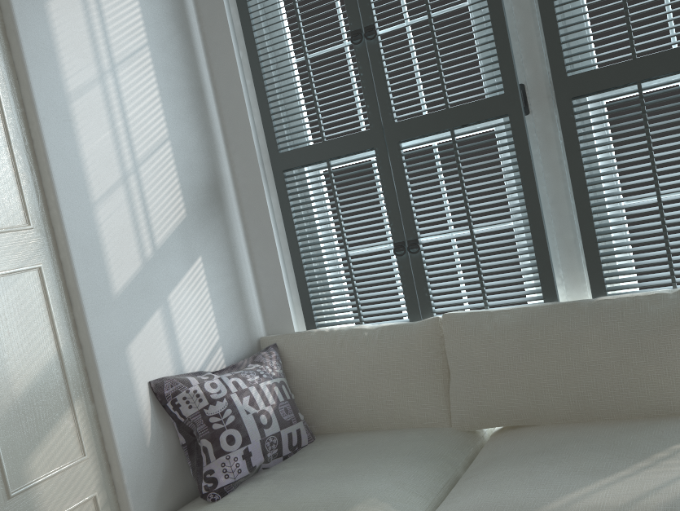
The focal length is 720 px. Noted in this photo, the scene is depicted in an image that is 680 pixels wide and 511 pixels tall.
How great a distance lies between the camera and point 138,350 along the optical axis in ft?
6.67

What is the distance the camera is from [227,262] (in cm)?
245

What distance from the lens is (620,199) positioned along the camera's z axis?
1987mm

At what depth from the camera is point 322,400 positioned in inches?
92.3

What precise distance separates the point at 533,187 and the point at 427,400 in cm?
70

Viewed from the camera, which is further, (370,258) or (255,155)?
(255,155)

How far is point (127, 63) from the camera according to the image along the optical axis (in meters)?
2.18

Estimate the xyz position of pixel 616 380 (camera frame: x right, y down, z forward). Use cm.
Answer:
(73, 33, 190)

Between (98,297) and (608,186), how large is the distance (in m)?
1.43

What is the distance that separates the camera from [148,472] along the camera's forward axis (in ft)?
6.55

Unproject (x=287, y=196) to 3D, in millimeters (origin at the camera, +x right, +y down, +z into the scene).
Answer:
(-177, -199, 2455)

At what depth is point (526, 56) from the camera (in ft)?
6.85

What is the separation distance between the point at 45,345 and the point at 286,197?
952mm

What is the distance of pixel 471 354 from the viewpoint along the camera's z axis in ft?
6.93

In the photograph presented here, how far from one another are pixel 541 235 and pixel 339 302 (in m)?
0.77

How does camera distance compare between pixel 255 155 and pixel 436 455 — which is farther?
pixel 255 155

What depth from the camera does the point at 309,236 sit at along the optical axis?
8.27ft

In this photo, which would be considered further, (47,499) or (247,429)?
(247,429)

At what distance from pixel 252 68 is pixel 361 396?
1.15 meters

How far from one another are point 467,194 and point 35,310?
1245 millimetres

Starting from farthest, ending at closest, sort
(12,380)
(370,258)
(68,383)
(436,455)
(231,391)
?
(370,258) > (231,391) > (436,455) > (68,383) > (12,380)

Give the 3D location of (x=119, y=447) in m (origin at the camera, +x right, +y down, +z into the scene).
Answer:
(-0.59, 0.51, 1.92)

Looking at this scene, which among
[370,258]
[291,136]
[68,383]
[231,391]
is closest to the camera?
[68,383]
